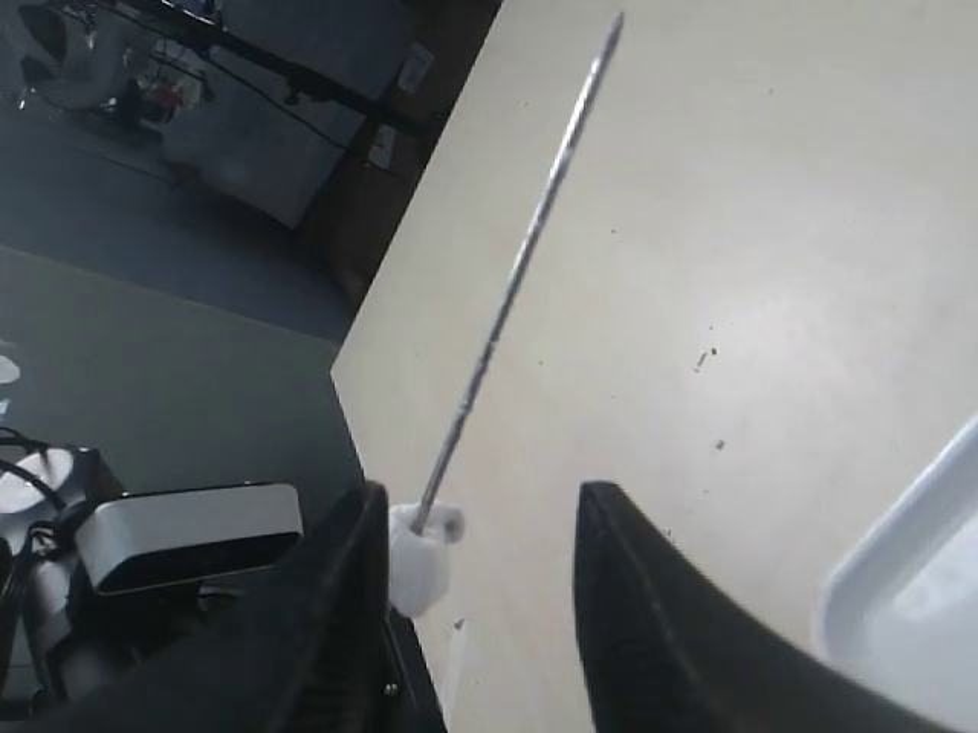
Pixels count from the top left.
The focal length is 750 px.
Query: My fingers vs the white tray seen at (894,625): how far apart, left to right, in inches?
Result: Right: 6 inches.
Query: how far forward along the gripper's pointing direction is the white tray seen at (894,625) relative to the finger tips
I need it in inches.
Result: 5 inches.
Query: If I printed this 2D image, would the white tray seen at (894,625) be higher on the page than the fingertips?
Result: No.
